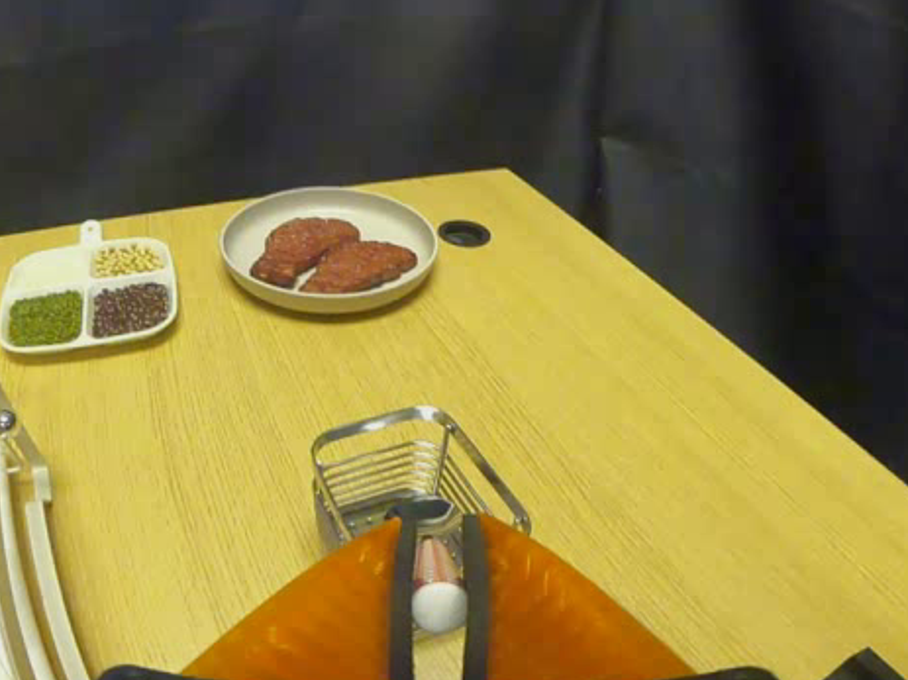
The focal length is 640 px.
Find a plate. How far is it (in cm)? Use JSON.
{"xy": [385, 218], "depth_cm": 64.2}
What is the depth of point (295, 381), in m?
0.449
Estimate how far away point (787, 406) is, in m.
0.431
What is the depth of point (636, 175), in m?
1.016
